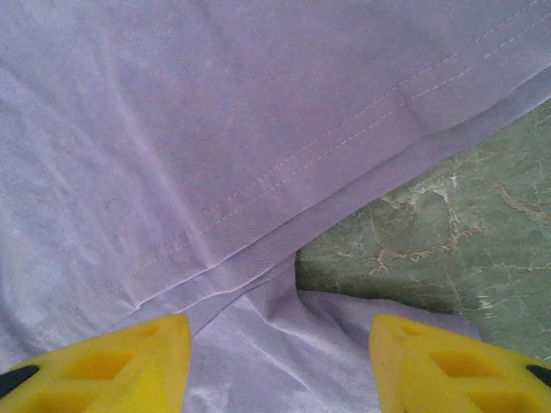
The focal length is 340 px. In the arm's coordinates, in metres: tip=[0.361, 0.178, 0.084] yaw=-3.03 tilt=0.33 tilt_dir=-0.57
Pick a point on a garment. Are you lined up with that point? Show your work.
Garment: at (186, 139)
Going straight down, the gripper lands at: (316, 245)
Error right in the image ≈ -0.062 m
Error up in the image ≈ 0.048 m
Image right, in the arm's axes = (cos(yaw), sin(yaw)) = (cos(-3.03), sin(-3.03)) = (-0.994, -0.111)
Image up, in the arm's axes = (-sin(yaw), cos(yaw)) = (0.111, -0.994)
Move = error right * image right + error up * image up = -0.062 * (-0.994, -0.111) + 0.048 * (0.111, -0.994) = (0.067, -0.041) m
New position = tip + move = (0.361, 0.178) + (0.067, -0.041) = (0.428, 0.137) m
Distance to move = sqrt(0.067^2 + (-0.041)^2) = 0.079 m
Lined up (within 0.02 m)? 0.079 >= 0.02, so no
